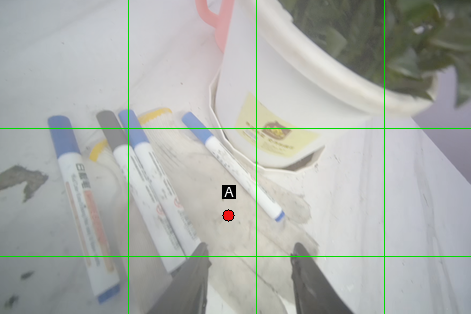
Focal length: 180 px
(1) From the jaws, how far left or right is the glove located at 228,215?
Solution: left 21 millimeters
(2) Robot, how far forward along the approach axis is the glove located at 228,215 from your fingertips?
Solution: about 66 millimeters
